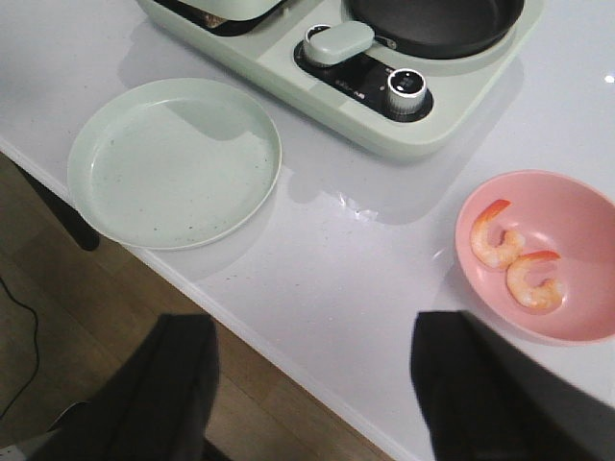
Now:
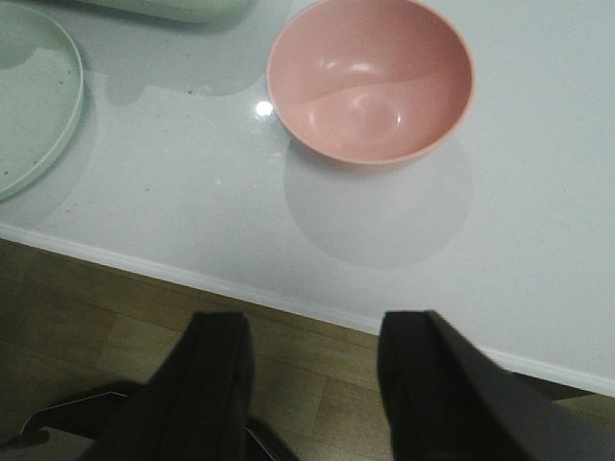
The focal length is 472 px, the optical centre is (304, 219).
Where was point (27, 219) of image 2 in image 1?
[192, 273]
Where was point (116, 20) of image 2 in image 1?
[316, 129]
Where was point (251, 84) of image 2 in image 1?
[412, 222]
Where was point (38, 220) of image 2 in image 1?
[200, 277]
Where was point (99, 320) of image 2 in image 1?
hidden
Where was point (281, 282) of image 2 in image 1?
[386, 421]
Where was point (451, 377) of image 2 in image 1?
on the gripper
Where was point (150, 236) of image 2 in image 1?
[284, 328]
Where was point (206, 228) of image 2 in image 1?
[334, 339]
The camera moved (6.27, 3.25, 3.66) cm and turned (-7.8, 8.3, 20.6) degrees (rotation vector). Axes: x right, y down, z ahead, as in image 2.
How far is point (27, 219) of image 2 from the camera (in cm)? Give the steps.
In image 1: (192, 273)
Lens distortion: small
With the camera's turn undone = (192, 273) rotated by (7.8, -8.3, -20.6) degrees = (136, 260)
Shift in x = 136 − 27 = 109 px
Pixels from centre = 136 − 304 = -168 px
Depth = (focal length × move right − pixels from centre × move ahead) / shift = (472 × 6.27 − (-168) × 3.66) / 109 = (2959.44 − (-614.88)) / 109 = 3574.32 / 109 = 32.8 cm
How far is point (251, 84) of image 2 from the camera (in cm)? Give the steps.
In image 1: (412, 222)
Lens distortion: small
With the camera's turn undone = (412, 222) rotated by (7.8, -8.3, -20.6) degrees = (327, 133)
Shift in x = 327 − 251 = 76 px
Pixels from centre = 327 − 304 = 23 px
Depth = (focal length × move right − pixels from centre × move ahead) / shift = (472 × 6.27 − 23 × 3.66) / 76 = (2959.44 − 84.18) / 76 = 2875.26 / 76 = 37.8 cm
